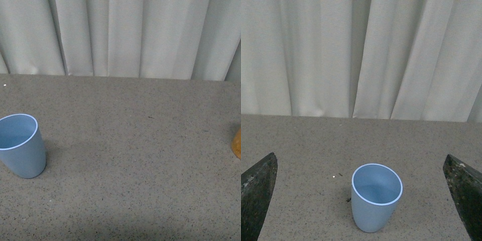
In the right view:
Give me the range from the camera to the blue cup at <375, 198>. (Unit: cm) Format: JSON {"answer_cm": 37.6}
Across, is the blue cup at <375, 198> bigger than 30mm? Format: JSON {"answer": true}
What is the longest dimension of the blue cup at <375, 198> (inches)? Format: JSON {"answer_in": 4.5}
